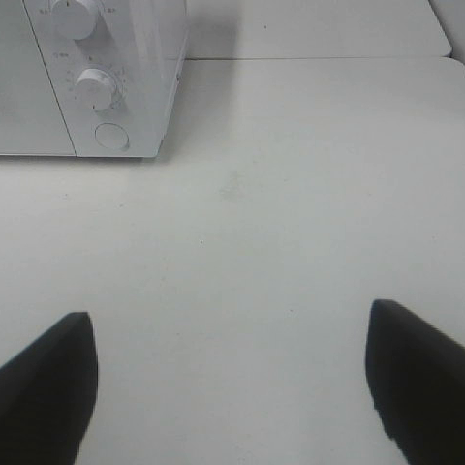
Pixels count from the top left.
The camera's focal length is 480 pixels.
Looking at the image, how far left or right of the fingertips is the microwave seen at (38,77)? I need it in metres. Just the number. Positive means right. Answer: -0.172
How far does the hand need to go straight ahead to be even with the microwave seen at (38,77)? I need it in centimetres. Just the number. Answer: 39.7
